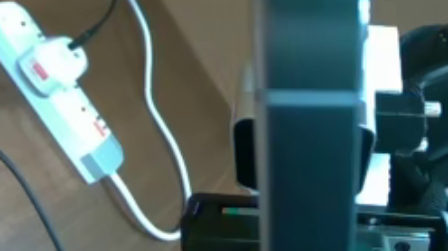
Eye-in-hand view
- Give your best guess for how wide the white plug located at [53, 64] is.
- 0.051m
